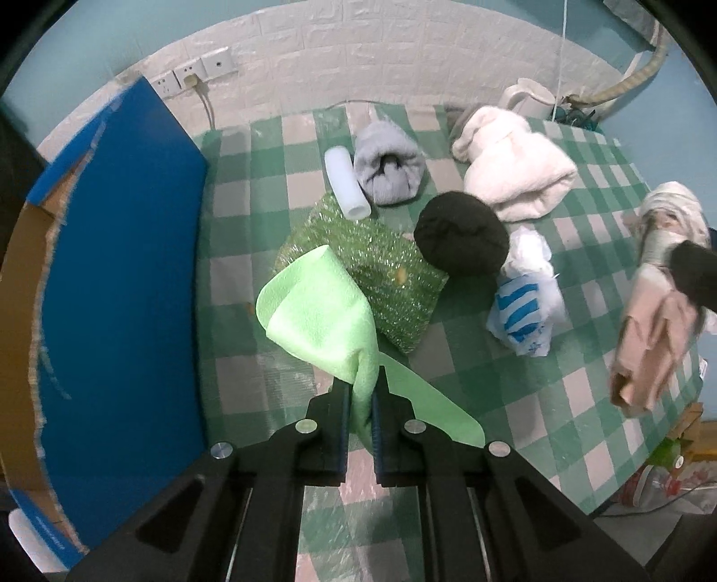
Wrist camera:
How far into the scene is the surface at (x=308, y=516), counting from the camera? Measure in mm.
The depth is 130 mm.
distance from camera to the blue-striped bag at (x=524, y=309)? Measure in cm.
Depth: 14.0 cm.
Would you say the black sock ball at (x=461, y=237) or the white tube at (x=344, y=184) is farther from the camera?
The more distant is the white tube.
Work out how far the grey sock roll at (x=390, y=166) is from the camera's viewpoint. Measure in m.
0.178 m, roughly.
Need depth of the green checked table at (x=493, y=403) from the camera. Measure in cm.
I'd say 16.0 cm.
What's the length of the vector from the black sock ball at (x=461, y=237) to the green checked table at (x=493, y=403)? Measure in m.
approx 0.112 m
